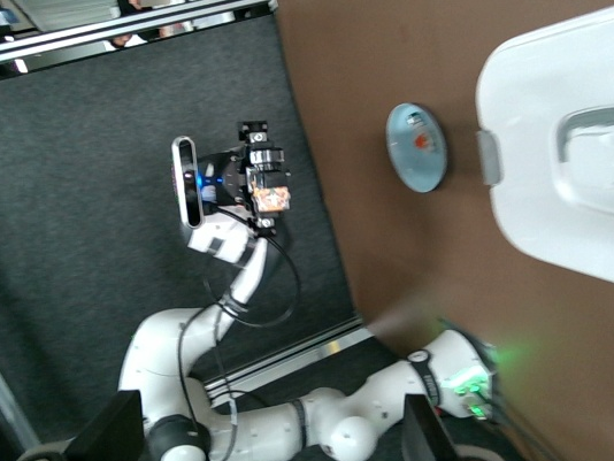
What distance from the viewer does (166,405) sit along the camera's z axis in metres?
0.731

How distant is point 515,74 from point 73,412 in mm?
1676

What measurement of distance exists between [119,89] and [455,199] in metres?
1.061

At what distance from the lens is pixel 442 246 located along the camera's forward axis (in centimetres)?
97.1

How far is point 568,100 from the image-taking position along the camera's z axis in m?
0.400

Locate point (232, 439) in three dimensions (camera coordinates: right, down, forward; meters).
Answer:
(-0.139, 0.393, 0.821)

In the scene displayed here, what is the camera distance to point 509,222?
524 mm

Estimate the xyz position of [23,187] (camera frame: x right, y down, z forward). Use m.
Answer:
(-0.860, -0.129, 1.342)

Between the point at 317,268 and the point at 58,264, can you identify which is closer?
the point at 58,264

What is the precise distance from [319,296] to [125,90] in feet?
3.142

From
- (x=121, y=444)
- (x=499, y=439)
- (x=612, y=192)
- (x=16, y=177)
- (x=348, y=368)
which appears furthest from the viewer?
(x=348, y=368)

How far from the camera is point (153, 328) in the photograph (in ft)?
2.425

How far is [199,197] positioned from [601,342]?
0.620m

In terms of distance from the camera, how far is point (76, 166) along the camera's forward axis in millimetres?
1368

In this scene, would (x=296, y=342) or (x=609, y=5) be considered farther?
(x=296, y=342)

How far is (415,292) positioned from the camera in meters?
1.170

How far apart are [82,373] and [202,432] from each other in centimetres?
94.5

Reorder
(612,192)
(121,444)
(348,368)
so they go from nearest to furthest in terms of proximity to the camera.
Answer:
(121,444)
(612,192)
(348,368)

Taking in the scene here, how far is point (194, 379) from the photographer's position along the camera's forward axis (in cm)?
82.1

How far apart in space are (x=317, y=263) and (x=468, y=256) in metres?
0.815

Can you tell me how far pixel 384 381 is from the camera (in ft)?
3.144

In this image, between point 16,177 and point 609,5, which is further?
point 16,177

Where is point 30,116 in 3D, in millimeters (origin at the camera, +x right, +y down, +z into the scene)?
(-816, -336, 1309)
